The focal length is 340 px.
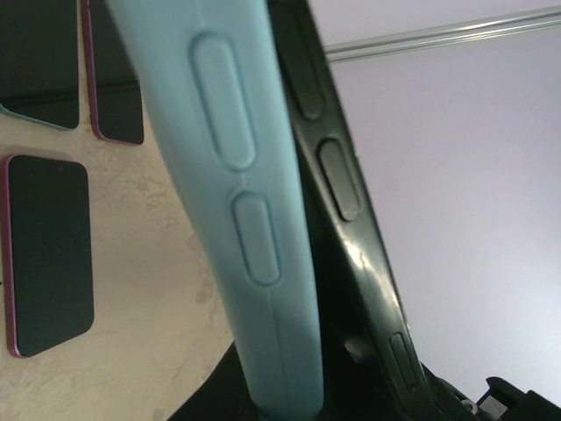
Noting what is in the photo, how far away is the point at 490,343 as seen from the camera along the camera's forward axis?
67.6 cm

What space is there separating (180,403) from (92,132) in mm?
348

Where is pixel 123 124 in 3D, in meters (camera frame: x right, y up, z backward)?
(-0.166, 0.091, -0.355)

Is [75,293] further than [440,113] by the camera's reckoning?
No

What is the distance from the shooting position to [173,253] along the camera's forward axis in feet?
1.46

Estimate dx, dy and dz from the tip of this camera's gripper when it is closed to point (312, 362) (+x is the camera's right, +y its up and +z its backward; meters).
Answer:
(0.004, 0.010, 0.041)

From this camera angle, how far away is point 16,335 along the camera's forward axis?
0.767 feet

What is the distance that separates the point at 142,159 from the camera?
39.6cm

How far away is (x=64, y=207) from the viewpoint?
0.28 meters

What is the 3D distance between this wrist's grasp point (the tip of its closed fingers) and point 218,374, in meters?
0.04

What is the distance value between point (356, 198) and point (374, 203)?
715 millimetres

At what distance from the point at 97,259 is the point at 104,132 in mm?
121

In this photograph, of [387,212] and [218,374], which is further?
[387,212]

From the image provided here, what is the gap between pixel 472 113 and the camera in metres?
0.70

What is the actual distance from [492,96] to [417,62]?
16.5 cm

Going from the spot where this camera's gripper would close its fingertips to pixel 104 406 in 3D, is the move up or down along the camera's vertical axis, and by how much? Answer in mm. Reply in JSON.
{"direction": "down", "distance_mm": 147}

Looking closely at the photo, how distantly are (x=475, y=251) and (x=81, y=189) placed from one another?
0.70 metres

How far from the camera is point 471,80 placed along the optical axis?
0.70m

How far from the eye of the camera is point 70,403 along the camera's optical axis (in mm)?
280

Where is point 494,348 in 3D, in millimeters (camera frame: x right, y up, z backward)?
(424, -273, -674)

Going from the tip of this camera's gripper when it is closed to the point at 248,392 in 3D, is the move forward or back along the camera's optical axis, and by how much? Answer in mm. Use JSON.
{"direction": "back", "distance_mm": 38}

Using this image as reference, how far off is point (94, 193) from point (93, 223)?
28mm

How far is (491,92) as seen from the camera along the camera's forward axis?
692mm

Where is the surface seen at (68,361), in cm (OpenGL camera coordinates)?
(-17.7, -12.5, -28.1)

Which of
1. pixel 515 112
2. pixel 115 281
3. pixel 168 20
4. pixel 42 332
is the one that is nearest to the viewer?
pixel 168 20

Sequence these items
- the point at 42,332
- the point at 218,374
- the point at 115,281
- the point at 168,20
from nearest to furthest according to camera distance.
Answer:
the point at 168,20 < the point at 218,374 < the point at 42,332 < the point at 115,281

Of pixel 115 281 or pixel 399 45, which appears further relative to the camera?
pixel 399 45
